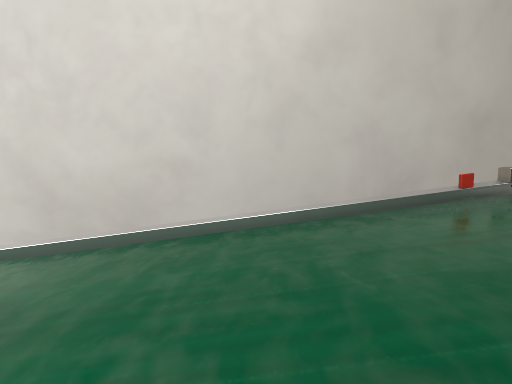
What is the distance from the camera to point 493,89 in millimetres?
630

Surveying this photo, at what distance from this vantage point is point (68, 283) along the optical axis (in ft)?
1.105

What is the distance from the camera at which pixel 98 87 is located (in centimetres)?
60.5

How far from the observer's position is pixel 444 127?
64.8 centimetres

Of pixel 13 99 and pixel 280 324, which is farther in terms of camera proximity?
pixel 13 99

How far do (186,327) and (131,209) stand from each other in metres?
0.581

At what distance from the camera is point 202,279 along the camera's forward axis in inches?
11.72

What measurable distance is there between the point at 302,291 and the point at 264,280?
0.055 meters

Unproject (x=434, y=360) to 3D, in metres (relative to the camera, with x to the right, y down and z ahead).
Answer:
(0.136, 0.128, 0.152)

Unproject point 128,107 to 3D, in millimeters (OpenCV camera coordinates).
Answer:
(-393, -260, 617)

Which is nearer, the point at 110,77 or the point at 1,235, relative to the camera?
the point at 110,77

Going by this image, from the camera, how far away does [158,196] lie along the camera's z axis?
0.667 metres

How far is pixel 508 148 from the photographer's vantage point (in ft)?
2.178

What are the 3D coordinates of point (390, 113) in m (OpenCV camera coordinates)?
(0.428, -0.250, 0.636)

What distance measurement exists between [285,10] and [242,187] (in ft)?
1.754

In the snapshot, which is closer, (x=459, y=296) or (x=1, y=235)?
(x=459, y=296)

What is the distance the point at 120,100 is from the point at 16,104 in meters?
0.314

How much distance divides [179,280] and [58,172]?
2.151 feet

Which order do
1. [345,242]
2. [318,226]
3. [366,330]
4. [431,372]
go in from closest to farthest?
[431,372]
[366,330]
[345,242]
[318,226]

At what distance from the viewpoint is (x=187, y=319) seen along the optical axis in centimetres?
22.4

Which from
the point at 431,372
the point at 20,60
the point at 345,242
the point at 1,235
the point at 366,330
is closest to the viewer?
the point at 431,372

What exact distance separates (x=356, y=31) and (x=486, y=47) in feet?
1.328

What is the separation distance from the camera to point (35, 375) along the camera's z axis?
0.182m
